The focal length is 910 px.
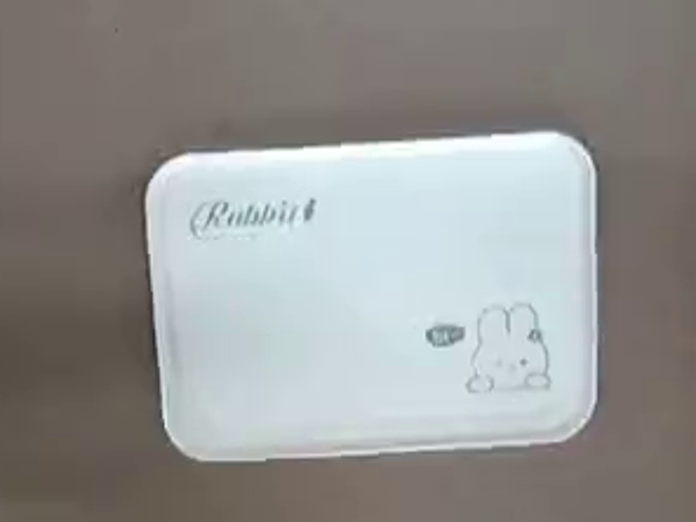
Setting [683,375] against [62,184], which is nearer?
[62,184]

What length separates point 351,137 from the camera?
2.043 ft

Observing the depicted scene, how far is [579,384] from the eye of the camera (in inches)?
26.30

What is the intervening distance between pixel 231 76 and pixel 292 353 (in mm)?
199

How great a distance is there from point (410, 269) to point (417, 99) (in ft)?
0.385

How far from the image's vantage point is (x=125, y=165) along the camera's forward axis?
615mm

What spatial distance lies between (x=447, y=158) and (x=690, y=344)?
22.0cm

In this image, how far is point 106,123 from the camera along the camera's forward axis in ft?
1.996

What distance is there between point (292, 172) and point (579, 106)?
0.200 metres

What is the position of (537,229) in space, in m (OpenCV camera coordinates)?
(0.129, -0.023, 0.643)

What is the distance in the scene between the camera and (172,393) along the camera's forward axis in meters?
0.648

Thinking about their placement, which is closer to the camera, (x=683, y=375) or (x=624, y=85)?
(x=624, y=85)

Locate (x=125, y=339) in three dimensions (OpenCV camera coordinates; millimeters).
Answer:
(-158, 56, 639)

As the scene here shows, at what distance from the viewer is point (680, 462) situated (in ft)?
2.257

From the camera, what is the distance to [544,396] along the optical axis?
669mm

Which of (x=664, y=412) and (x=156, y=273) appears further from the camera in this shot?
(x=664, y=412)

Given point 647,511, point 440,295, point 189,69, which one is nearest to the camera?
point 189,69

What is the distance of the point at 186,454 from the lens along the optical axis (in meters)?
0.660

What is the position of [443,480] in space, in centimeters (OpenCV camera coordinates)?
(6.8, 15.9, 67.8)

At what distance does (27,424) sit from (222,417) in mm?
142

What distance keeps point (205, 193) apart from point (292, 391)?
155mm

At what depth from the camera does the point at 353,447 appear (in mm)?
667

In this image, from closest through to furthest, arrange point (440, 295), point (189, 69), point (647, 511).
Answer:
1. point (189, 69)
2. point (440, 295)
3. point (647, 511)
